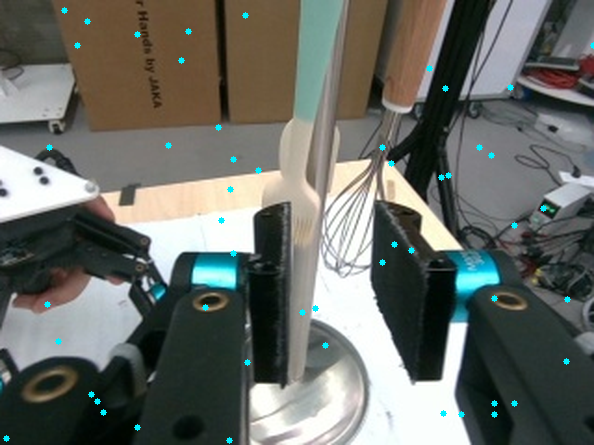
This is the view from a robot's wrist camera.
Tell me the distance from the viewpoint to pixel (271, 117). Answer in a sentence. Its depth is about 206 cm.
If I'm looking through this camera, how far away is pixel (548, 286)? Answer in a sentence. Pixel (548, 286) sits about 144 cm away.
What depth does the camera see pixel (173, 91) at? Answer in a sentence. The depth is 187 cm.
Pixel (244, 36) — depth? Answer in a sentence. It's 175 cm away.
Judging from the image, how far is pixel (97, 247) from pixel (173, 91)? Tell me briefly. Roughly 176 cm.
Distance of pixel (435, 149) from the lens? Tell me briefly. Around 148 cm.
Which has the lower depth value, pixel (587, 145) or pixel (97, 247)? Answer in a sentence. That's pixel (97, 247).
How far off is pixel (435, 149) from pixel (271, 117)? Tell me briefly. About 90 cm, straight-line.
